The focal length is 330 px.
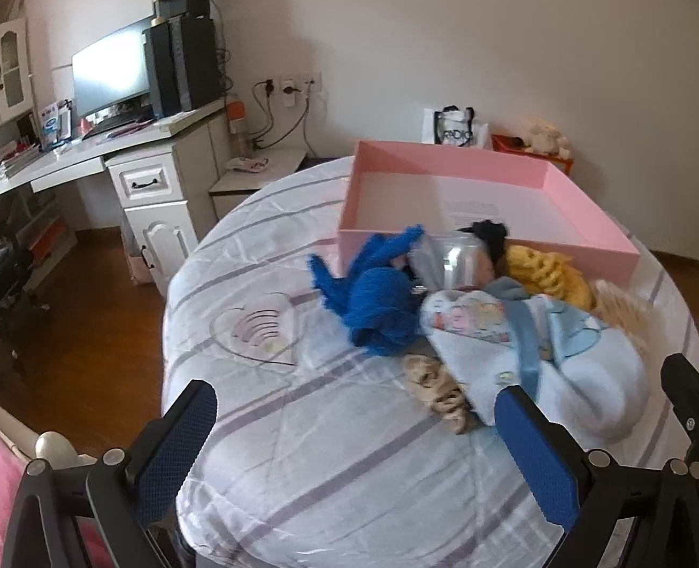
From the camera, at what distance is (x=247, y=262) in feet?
0.798

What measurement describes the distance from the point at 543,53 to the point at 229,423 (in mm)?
1685

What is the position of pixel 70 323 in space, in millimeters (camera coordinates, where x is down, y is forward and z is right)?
(190, 1222, -1407)

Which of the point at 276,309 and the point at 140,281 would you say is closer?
the point at 276,309

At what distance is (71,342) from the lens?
1132 mm

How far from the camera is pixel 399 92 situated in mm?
1242

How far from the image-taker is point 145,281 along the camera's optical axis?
1.399 metres

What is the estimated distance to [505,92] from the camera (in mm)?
1181

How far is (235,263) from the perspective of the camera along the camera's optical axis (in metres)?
0.244

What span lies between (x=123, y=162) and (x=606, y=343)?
4.185 feet

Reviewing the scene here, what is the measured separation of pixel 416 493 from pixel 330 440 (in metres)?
0.047

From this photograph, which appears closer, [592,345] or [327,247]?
[592,345]

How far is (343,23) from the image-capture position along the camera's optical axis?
1.051m

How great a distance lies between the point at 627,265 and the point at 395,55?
4.324 ft

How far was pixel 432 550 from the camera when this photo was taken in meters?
0.108

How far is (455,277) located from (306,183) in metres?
0.239

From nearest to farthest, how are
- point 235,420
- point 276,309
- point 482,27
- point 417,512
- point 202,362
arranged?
point 417,512 < point 235,420 < point 202,362 < point 276,309 < point 482,27

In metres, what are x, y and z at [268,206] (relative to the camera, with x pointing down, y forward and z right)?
(-0.076, 0.315, -0.080)

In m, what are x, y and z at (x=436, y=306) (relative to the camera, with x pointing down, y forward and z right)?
(0.011, 0.152, 0.041)

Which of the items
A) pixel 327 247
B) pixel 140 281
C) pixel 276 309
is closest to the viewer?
pixel 276 309

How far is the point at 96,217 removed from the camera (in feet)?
5.532

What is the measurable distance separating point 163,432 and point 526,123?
1.627 m

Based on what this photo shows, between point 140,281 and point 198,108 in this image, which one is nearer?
point 198,108
